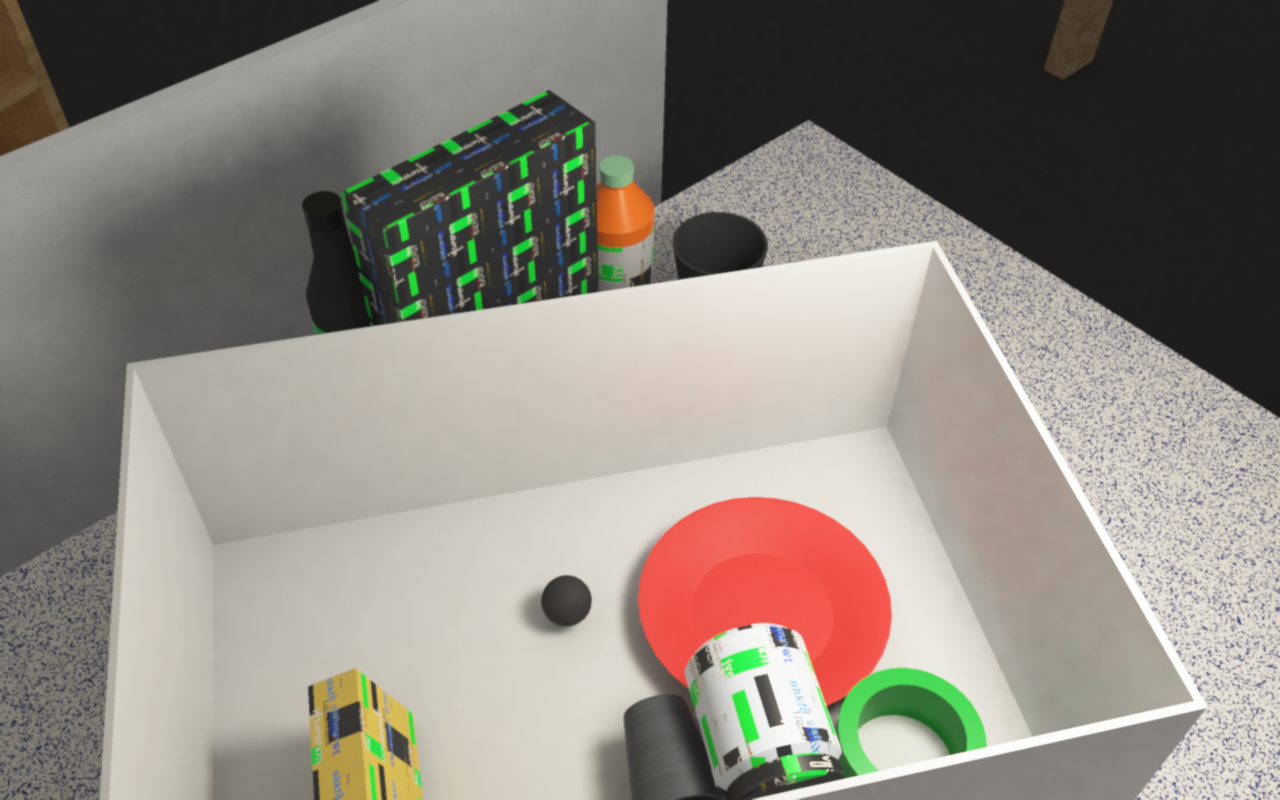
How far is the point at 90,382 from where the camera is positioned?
1.26 meters

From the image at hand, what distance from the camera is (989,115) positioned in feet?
8.97

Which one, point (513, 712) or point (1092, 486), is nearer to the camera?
point (513, 712)

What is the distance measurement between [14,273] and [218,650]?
1.450 ft

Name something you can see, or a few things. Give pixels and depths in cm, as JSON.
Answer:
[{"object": "ball", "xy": [566, 600], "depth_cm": 93.1}, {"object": "plate", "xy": [769, 583], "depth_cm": 98.2}]

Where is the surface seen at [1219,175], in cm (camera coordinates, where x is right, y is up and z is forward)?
(124.1, 48.1, 260.4)

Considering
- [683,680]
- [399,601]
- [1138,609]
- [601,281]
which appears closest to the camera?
[1138,609]

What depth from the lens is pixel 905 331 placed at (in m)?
1.00

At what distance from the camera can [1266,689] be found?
93.3 centimetres

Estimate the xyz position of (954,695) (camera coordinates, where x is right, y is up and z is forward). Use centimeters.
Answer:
(22.5, -21.2, 87.0)

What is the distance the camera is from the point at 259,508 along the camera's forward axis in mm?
984

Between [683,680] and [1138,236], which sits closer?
[683,680]

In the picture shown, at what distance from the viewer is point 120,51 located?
2.86 meters

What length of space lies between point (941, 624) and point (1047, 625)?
12.6 centimetres

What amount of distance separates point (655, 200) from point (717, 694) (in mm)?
1051

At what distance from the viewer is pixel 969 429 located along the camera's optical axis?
92.3cm

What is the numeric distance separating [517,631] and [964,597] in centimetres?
35.9

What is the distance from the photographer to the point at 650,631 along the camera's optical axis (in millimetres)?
929
